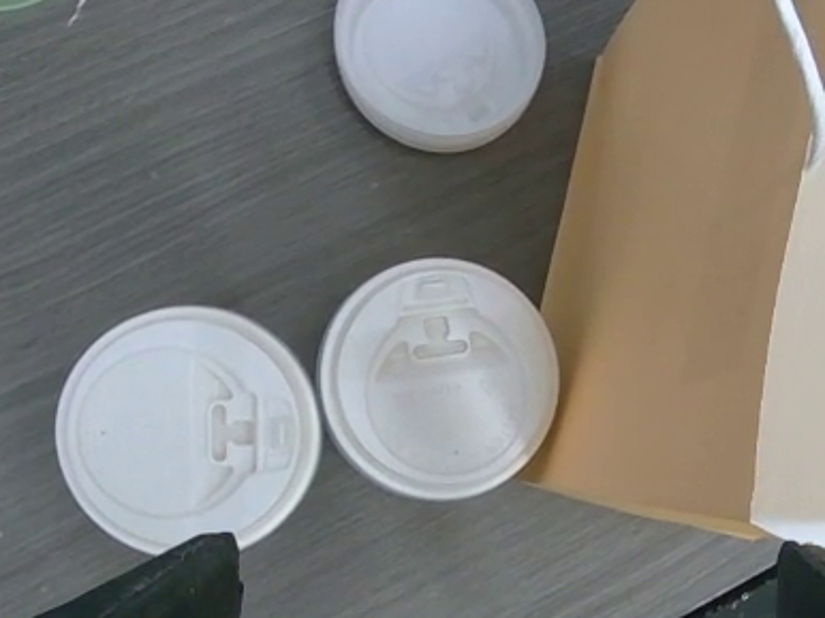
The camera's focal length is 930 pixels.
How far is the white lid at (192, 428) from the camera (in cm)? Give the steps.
True span ≈ 8.9 cm
Edges: (56, 438), (318, 419)
Span in pixels = √((318 − 56)² + (438 − 419)²) = 263 px
Depth = focal length × true span / span in pixels = 930 × 8.9 / 263 = 31.5 cm
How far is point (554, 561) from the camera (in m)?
0.448
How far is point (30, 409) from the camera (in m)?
0.398
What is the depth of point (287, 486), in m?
0.324
